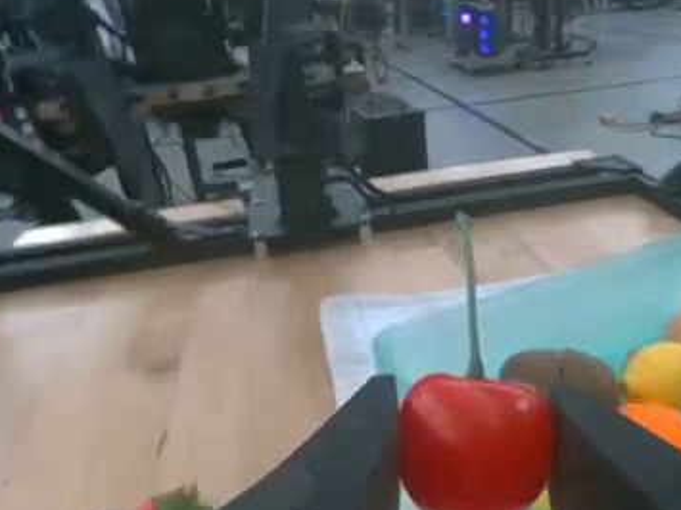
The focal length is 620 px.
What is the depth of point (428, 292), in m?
0.53
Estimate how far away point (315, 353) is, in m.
0.46
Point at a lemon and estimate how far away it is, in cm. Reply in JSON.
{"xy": [670, 374], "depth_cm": 33.6}
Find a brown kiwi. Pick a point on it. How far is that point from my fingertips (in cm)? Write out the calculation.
Where the fingertips would meet: pixel (471, 413), depth ~ 10.9 cm
Brown kiwi: pixel (541, 369), depth ~ 33.2 cm
Forward = object depth - fingertip depth = 33.2 - 10.9 = 22.3 cm
Right of the fingertips ~ 6.0 cm
Down from the fingertips ~ 1.4 cm
Total distance = sqrt(forward**2 + right**2 + down**2) = sqrt(22.3**2 + 6.0**2 + 1.4**2) = 23.1 cm
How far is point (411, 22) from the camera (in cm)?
586.1
